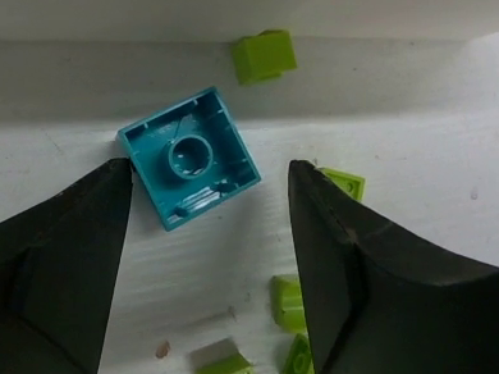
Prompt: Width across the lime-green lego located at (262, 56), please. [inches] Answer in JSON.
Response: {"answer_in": 0.8}

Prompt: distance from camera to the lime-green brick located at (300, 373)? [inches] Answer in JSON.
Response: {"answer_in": 6.2}

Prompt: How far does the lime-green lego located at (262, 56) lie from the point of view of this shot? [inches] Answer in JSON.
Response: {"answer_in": 6.4}

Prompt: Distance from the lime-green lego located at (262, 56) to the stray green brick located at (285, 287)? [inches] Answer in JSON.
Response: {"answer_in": 3.0}

